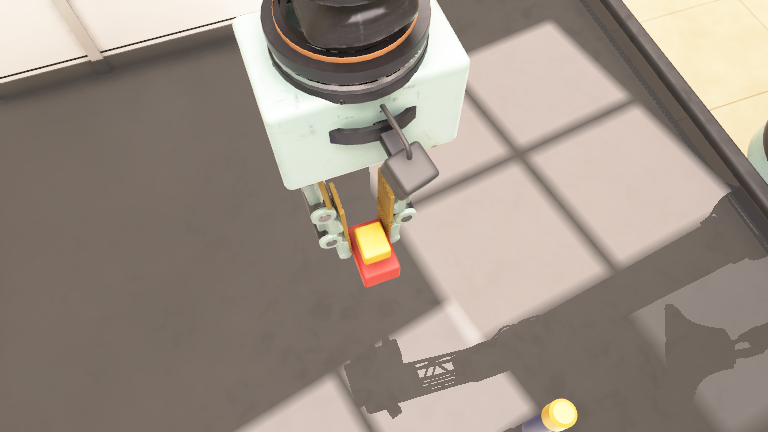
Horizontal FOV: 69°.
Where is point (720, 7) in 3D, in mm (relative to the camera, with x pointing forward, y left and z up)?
(2181, -1325, 821)

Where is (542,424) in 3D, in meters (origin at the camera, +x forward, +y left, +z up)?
(0.593, -0.170, -0.223)

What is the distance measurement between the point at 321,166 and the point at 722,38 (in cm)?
230.2

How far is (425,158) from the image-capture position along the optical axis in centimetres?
30.6

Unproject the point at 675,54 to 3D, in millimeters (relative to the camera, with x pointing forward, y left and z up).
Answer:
(2070, -1090, 604)

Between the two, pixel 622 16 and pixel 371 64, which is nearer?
pixel 371 64

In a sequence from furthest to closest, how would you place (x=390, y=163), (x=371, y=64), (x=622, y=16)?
(x=622, y=16) > (x=390, y=163) > (x=371, y=64)

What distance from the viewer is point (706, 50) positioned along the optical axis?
2.079 metres

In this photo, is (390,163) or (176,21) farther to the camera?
(176,21)

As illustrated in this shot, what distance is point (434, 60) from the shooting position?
30.1cm

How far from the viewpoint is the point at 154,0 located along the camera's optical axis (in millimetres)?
905

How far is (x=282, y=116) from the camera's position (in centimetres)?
28.7

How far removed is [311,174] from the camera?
34.1cm

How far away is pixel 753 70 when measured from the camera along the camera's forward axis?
80.02 inches

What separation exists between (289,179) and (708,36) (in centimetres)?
229.3

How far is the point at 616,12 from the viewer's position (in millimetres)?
979

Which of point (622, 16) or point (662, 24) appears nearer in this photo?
point (622, 16)

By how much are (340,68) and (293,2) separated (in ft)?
0.133

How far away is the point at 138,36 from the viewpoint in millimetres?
952

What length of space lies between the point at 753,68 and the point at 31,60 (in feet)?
7.418

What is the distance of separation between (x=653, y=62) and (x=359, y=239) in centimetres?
69.6

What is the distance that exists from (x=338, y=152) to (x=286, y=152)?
33 mm

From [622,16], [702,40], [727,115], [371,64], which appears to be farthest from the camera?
[702,40]
